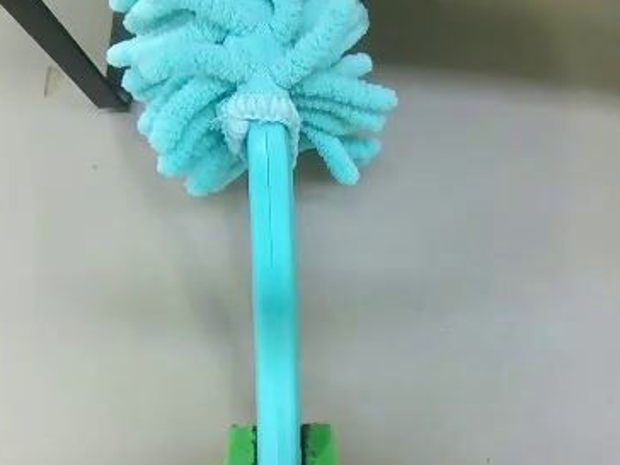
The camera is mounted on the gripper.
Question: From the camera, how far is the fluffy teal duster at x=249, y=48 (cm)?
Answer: Roughly 14.0cm from the viewpoint.

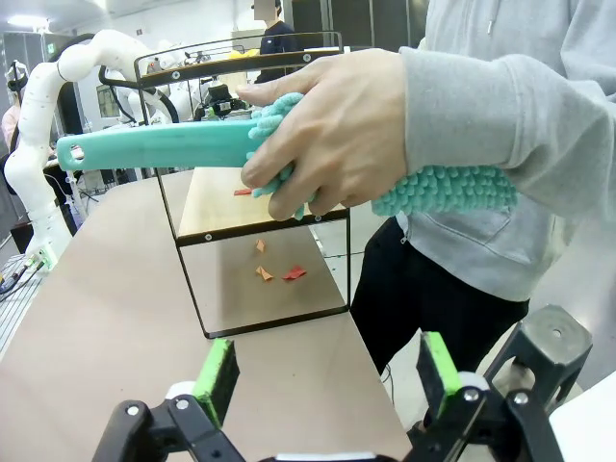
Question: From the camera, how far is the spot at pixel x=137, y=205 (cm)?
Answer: Roughly 90.6cm from the viewpoint.

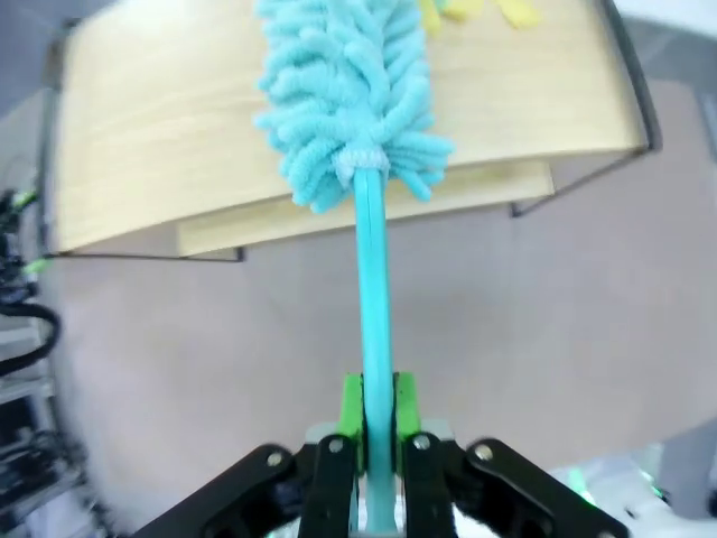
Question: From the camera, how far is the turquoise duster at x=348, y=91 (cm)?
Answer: Roughly 13.6cm from the viewpoint.

